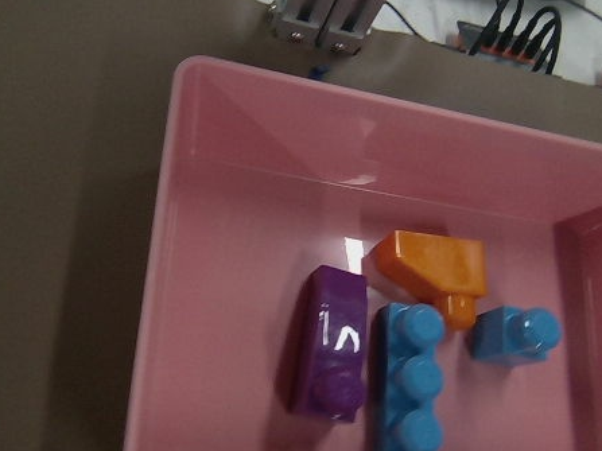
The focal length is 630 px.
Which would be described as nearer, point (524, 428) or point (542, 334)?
point (542, 334)

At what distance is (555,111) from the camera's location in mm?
517

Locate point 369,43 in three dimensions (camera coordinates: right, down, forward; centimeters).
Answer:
(5.2, -13.8, 48.5)

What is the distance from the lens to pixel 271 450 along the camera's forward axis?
1.211 ft

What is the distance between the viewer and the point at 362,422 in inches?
15.36

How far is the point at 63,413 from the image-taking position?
0.34 m

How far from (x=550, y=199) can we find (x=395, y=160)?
0.12 meters

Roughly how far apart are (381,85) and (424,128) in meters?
0.12

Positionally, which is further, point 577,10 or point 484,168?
point 577,10

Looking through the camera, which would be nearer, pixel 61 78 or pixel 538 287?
pixel 61 78

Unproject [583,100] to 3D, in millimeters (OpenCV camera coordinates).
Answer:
(234, -104, 529)

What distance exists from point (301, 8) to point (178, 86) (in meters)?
0.15

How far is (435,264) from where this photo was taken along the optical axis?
1.329 ft

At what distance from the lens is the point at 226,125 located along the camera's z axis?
37.9 cm

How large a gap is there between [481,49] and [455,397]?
35.7 centimetres

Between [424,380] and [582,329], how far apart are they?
0.509 ft

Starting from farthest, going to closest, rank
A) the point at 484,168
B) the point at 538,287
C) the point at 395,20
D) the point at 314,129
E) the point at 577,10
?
the point at 577,10 > the point at 395,20 > the point at 538,287 > the point at 484,168 > the point at 314,129

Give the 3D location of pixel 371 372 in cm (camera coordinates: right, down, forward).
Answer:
(4.5, 9.5, 40.1)

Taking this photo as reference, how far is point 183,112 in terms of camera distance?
1.120 ft

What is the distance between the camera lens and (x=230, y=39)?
1.492ft

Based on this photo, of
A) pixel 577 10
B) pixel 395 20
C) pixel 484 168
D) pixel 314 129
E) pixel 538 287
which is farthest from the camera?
pixel 577 10

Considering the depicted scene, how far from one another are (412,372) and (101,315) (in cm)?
18.7

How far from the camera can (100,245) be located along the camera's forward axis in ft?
1.25
